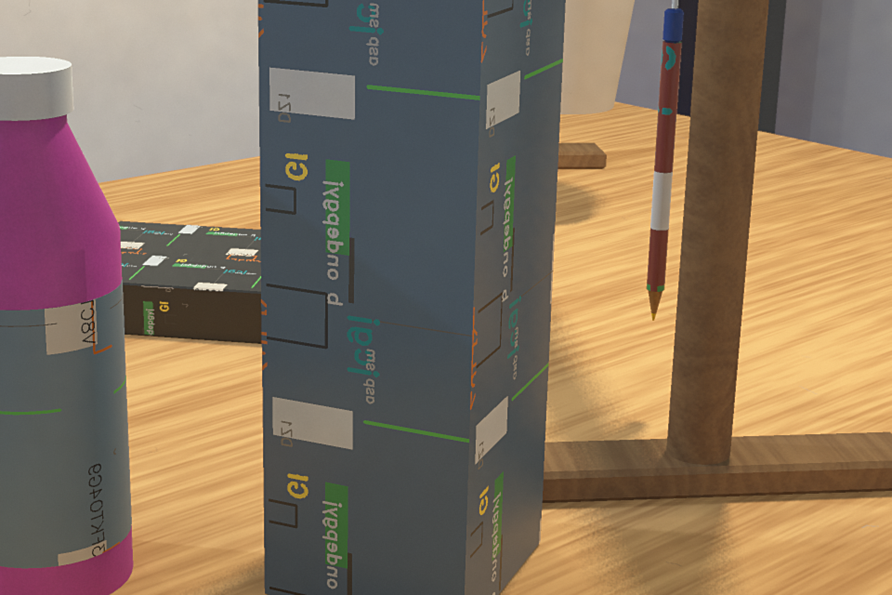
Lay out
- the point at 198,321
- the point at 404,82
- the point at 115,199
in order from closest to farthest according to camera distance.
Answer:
the point at 404,82 → the point at 198,321 → the point at 115,199

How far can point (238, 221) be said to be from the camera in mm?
910

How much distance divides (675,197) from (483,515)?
547 mm

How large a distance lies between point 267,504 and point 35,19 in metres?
0.74

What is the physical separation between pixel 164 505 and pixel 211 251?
0.758 ft

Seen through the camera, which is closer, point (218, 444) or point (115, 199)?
point (218, 444)

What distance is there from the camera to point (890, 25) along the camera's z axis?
10.657ft

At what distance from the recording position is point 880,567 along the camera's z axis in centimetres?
52.2

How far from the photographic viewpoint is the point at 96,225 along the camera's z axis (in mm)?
461

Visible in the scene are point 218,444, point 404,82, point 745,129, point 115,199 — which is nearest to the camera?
point 404,82

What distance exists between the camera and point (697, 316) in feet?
1.81

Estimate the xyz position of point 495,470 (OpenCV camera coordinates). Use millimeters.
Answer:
(15, 52, 477)

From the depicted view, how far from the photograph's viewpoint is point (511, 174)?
1.488 feet

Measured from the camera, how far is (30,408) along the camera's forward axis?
0.46 metres

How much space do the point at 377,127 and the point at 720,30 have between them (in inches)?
5.72

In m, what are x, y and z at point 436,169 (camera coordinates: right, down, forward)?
(-0.003, -0.034, 0.432)

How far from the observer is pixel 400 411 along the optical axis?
45.7 cm

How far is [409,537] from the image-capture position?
46.8 cm

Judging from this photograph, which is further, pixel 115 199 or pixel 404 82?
pixel 115 199

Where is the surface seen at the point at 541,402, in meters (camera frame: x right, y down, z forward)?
(0.030, 0.033, 0.511)

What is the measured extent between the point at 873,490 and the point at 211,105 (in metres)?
0.79

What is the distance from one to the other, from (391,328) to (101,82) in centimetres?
78.8

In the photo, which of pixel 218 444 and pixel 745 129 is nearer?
pixel 745 129
